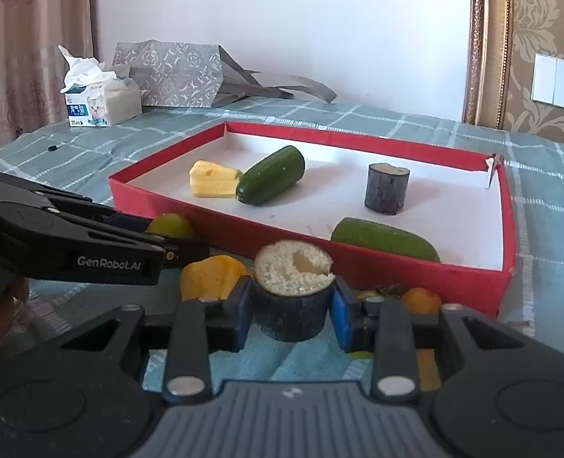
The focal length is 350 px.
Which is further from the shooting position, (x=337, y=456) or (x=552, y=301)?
(x=552, y=301)

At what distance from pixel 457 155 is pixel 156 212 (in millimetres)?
281

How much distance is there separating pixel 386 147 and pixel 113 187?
0.875 feet

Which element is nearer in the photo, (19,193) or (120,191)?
(19,193)

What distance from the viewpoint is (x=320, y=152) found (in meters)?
0.382

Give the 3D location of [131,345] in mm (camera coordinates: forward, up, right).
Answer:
(73, -27, -34)

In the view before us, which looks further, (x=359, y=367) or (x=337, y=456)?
(x=359, y=367)

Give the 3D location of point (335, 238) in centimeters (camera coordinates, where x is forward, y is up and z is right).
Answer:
(21.1, -0.6, 3.1)

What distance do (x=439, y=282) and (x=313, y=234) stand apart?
11.1 cm

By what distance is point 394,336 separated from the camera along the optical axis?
0.254ft

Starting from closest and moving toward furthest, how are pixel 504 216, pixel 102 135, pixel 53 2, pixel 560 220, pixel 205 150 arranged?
pixel 504 216
pixel 560 220
pixel 205 150
pixel 102 135
pixel 53 2

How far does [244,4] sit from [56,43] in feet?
2.326

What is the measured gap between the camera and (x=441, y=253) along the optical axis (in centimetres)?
24.0

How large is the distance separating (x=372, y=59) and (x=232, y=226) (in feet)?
2.173

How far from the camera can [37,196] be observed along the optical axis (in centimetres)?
16.9

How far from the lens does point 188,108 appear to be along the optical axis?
628 millimetres

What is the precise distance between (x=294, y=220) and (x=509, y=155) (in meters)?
0.340

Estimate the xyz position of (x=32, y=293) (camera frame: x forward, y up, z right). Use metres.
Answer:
(0.208, -0.050, -0.177)

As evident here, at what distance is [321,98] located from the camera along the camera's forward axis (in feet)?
2.148

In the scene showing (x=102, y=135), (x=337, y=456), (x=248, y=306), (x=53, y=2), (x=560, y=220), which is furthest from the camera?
(x=53, y=2)

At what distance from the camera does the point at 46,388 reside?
0.165 feet

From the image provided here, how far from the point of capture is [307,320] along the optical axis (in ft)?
0.415

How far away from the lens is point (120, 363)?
65mm
